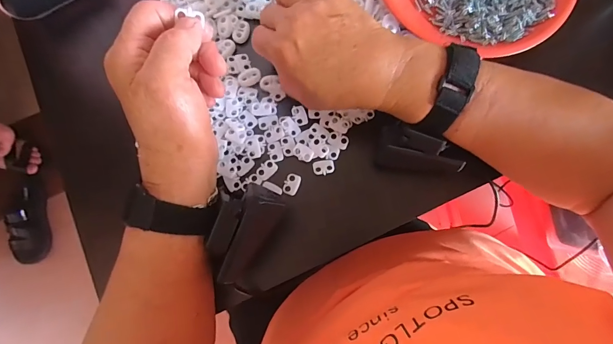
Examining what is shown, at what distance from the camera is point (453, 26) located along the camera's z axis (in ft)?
1.08

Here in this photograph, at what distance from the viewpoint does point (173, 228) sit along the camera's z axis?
0.23 meters

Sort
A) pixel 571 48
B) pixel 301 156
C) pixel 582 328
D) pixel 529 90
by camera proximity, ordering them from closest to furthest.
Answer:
pixel 582 328, pixel 529 90, pixel 301 156, pixel 571 48

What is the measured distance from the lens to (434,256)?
0.35m

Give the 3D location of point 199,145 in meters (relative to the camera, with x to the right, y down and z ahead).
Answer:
(-0.068, -0.017, 0.225)

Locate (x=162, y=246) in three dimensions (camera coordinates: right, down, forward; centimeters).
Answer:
(-9.3, 4.8, 23.2)

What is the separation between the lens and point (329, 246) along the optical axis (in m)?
0.31

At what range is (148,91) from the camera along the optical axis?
20.3cm

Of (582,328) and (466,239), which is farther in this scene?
(466,239)

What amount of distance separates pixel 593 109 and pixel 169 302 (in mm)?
321

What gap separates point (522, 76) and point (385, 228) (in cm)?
16.4

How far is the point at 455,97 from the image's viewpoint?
0.25 metres

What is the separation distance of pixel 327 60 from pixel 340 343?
0.20 metres

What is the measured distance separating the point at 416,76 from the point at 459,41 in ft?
0.37

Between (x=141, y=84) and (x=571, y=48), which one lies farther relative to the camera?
(x=571, y=48)

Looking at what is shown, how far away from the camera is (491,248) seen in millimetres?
375

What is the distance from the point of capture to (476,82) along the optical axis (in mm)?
250

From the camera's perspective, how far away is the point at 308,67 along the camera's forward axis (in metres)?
0.26

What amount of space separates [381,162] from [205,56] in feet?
0.56

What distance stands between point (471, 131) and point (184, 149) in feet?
0.67

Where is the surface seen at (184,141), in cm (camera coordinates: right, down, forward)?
(-7.4, -1.9, 21.8)

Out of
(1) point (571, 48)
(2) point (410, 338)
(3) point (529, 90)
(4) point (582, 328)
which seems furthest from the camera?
(1) point (571, 48)
